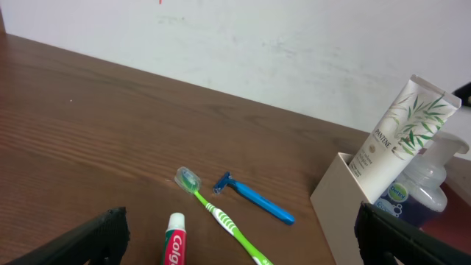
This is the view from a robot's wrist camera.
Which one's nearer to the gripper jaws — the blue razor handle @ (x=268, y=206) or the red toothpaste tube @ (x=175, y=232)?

The red toothpaste tube

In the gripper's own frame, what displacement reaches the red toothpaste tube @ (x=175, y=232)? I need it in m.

Left: 0.062 m, down: 0.123 m, forward: 0.100 m

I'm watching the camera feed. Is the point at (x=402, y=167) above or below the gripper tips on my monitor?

Above

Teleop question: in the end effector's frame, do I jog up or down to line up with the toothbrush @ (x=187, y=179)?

Down

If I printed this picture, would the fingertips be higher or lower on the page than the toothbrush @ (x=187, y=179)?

Lower

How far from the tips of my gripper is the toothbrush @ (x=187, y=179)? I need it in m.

0.231 m

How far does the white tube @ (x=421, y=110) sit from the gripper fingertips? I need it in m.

0.239 m

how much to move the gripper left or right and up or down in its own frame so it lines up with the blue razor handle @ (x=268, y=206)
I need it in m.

Right: 0.042 m, down: 0.155 m

